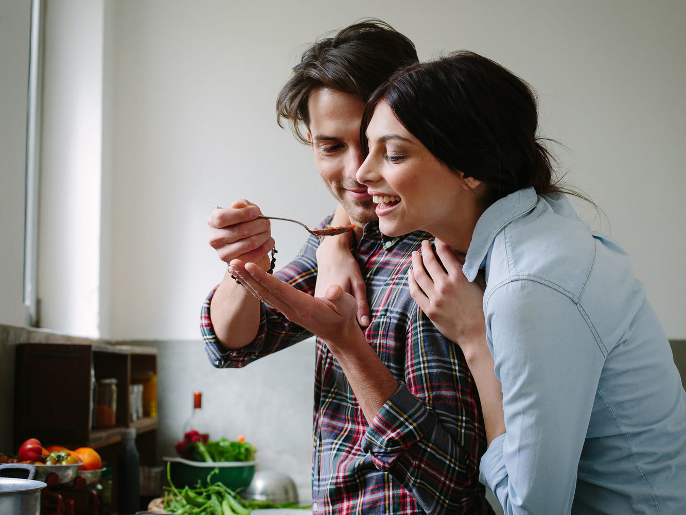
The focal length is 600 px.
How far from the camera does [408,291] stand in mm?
1060

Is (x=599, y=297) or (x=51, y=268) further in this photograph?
(x=51, y=268)

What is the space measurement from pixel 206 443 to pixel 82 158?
1.57 metres

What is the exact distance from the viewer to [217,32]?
11.2 feet

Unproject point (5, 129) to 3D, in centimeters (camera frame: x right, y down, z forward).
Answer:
(-100, -38, 181)

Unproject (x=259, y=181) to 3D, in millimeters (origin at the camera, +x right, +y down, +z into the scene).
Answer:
(-465, -423, 3378)

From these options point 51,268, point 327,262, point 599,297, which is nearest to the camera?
point 599,297

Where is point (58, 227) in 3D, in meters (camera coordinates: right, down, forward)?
(-1.38, -0.15, 2.96)

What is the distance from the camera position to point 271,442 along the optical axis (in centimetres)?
323

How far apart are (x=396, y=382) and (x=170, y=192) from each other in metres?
2.70

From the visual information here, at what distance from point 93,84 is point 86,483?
2122 mm

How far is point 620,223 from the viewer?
11.2 feet

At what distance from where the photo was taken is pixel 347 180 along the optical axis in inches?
46.9

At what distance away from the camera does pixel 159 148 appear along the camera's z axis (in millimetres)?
3377

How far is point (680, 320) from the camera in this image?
11.0 feet

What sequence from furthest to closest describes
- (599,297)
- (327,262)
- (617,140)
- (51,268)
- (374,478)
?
(617,140)
(51,268)
(327,262)
(374,478)
(599,297)

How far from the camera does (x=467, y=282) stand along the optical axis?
97 centimetres

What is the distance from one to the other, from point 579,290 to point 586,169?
2936mm

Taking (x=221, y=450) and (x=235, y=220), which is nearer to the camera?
(x=235, y=220)

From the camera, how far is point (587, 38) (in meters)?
3.47

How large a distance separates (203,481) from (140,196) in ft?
5.11

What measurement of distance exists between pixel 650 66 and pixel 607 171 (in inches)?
26.5

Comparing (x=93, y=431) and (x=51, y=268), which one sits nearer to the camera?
(x=93, y=431)
